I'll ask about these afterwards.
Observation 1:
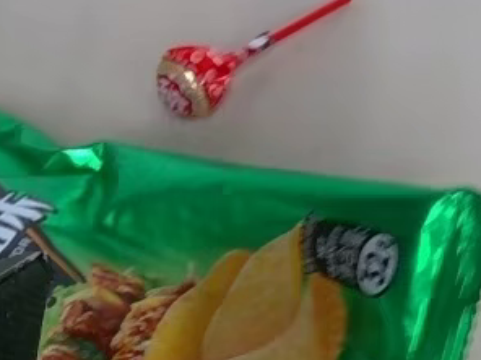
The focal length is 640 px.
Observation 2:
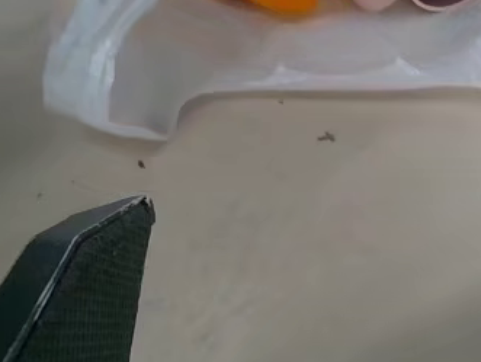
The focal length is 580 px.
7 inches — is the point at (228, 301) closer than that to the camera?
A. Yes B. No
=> B
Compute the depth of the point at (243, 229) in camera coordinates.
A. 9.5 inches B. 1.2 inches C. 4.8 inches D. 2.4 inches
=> A
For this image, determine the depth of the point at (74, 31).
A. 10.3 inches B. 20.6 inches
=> A
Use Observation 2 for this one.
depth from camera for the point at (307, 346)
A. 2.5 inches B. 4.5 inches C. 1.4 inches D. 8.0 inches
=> D
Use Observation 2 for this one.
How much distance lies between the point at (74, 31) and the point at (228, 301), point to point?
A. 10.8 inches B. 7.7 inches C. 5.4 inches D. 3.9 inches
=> C
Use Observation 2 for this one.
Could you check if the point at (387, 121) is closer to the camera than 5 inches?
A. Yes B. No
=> B
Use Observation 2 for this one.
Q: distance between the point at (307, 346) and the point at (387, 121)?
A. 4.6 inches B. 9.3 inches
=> A
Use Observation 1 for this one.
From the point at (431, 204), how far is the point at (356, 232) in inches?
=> 0.7 inches.
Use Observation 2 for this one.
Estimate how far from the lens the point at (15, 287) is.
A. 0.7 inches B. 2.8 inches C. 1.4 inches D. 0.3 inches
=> B
